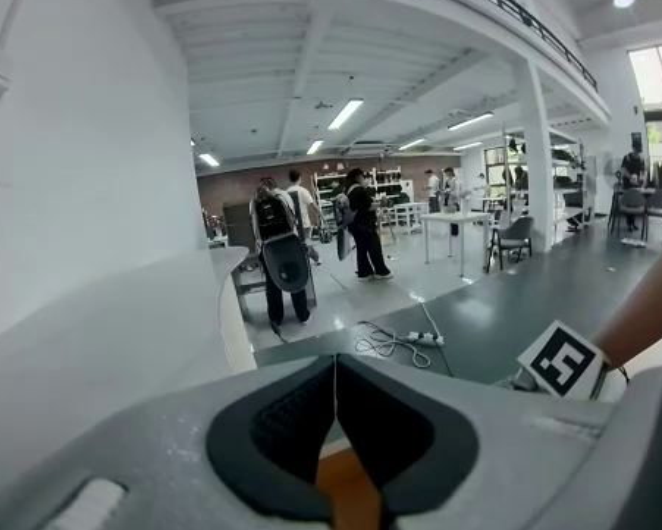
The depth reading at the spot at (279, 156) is 15 feet.
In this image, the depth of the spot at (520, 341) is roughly 3 feet.
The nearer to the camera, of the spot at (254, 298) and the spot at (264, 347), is the spot at (264, 347).
